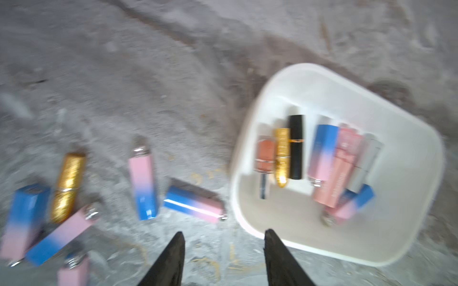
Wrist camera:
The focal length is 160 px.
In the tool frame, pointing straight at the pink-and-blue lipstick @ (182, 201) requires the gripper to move down.
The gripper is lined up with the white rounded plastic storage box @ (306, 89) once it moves 96 mm to the right and 58 mm up.
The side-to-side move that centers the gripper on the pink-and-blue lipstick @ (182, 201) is 50 mm to the left.
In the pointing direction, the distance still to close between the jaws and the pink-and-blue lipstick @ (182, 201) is 77 mm.
